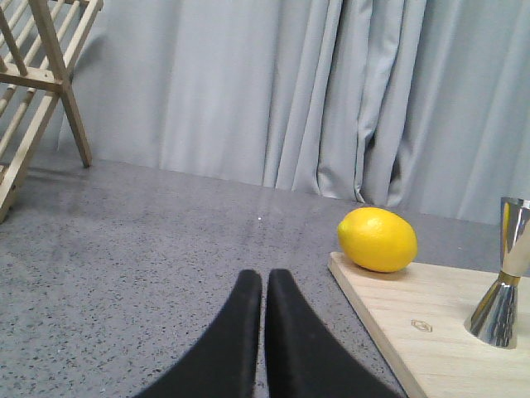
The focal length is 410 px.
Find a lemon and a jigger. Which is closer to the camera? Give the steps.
Lemon: pixel (378, 240), depth ≈ 39.7 cm
Jigger: pixel (503, 286), depth ≈ 33.6 cm
Depths: 33.6 < 39.7
Closer to the camera: jigger
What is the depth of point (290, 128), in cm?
75.5
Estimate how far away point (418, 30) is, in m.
0.719
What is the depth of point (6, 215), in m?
0.436
